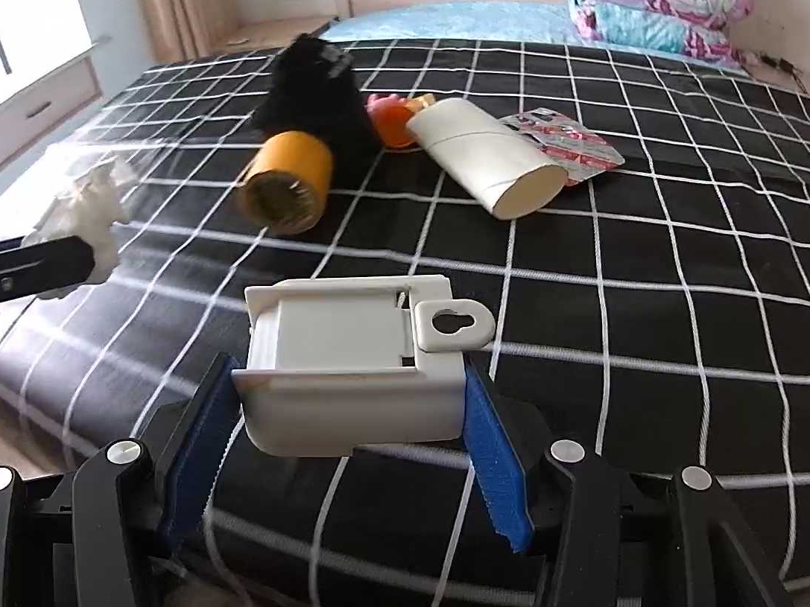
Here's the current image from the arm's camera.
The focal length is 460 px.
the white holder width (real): 0.06 m
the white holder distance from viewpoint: 0.11 m
